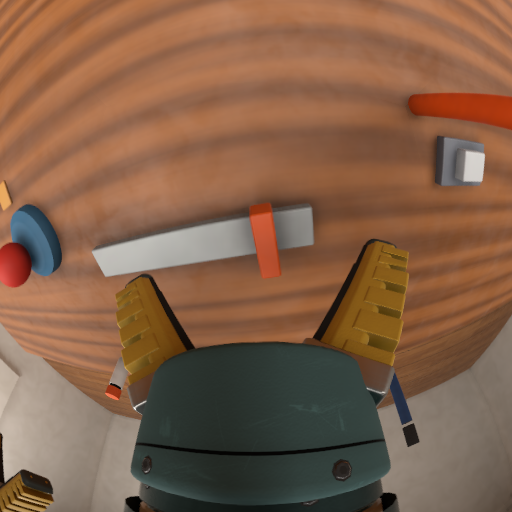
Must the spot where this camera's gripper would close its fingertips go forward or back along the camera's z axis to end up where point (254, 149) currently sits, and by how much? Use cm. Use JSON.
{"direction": "forward", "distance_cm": 3.5}

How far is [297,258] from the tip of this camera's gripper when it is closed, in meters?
0.10

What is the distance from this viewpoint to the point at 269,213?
145 mm

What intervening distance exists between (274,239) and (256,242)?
13mm

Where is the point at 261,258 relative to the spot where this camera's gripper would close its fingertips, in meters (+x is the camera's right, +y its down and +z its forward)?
(0.003, -0.011, 0.046)

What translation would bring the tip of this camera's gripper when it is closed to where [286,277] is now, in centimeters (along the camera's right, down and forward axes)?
(2.9, 0.8, 10.0)

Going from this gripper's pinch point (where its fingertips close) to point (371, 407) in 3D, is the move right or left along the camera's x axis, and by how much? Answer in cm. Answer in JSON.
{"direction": "right", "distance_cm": 2.6}

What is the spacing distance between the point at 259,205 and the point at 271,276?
0.06m

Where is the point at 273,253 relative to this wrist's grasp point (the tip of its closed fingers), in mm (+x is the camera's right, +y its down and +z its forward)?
(12, -15, 43)

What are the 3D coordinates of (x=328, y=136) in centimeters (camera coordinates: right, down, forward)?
(5.5, -9.1, 14.6)

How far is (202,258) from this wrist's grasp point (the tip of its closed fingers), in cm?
8.8

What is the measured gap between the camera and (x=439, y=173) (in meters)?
0.15

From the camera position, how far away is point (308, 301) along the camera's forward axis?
236 mm

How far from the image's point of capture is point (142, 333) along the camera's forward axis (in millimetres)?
74

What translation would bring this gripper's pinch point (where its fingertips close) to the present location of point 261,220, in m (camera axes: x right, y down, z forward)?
(0.003, -0.037, 0.029)

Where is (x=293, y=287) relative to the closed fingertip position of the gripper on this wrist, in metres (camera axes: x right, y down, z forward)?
(0.038, 0.019, 0.107)

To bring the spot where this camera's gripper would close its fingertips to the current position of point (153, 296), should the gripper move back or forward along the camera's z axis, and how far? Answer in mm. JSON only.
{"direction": "back", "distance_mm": 23}

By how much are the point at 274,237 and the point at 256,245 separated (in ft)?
0.05

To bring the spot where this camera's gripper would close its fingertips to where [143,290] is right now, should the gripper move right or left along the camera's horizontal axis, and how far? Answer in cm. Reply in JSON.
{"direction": "left", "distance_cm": 5.6}

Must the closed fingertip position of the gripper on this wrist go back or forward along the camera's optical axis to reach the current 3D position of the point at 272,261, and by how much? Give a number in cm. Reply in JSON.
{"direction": "forward", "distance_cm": 4.7}
